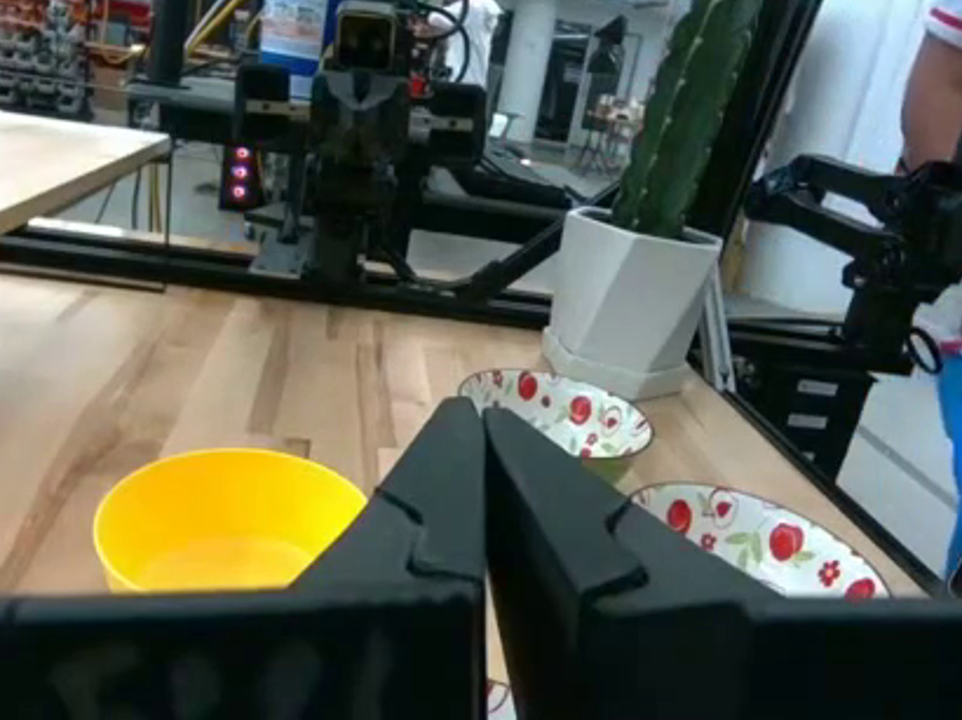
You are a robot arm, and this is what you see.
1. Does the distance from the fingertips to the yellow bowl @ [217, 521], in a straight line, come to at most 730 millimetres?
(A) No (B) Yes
(B) Yes
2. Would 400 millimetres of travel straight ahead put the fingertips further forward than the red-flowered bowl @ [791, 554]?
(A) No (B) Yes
(B) Yes
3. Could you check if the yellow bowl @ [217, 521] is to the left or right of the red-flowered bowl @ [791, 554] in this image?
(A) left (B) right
(A) left
